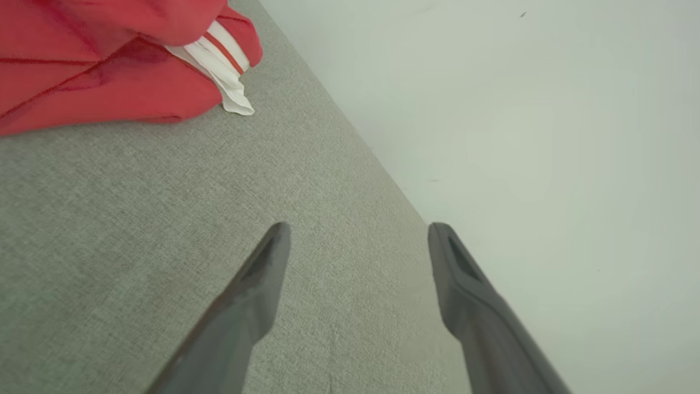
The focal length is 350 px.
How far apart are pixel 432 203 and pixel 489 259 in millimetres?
192

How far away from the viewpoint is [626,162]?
568 millimetres

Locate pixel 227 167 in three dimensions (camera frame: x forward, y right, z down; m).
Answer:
(0.208, -0.072, -0.017)

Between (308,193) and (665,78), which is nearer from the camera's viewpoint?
(308,193)

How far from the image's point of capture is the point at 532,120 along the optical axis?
0.55m

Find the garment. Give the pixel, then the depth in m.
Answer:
(61,35), 0.131 m

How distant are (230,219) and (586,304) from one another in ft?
2.83

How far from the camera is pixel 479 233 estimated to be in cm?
69.7

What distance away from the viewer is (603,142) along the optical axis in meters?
0.56

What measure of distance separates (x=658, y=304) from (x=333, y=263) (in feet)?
2.85

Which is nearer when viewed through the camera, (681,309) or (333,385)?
(333,385)

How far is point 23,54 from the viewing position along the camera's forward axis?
0.406 ft

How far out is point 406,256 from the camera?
0.35 metres

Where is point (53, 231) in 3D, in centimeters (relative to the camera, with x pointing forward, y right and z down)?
(13.1, -11.3, 1.3)

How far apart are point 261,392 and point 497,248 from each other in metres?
0.65

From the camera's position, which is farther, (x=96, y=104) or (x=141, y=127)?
(x=141, y=127)

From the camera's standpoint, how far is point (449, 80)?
53.3 centimetres

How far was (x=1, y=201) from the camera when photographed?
12.2 centimetres
